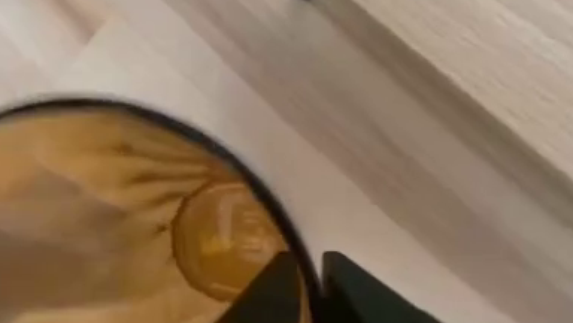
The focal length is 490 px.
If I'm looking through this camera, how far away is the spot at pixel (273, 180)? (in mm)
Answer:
It's 241 mm away.
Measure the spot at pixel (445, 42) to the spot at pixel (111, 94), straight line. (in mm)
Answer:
Roughly 169 mm.
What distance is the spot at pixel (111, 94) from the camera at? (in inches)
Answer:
Approximately 10.2 in.
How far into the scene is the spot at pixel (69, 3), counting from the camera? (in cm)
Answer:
Maybe 26.5 cm.
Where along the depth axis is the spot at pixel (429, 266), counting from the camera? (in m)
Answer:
0.226 m or so.
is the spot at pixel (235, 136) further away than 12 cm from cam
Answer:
yep
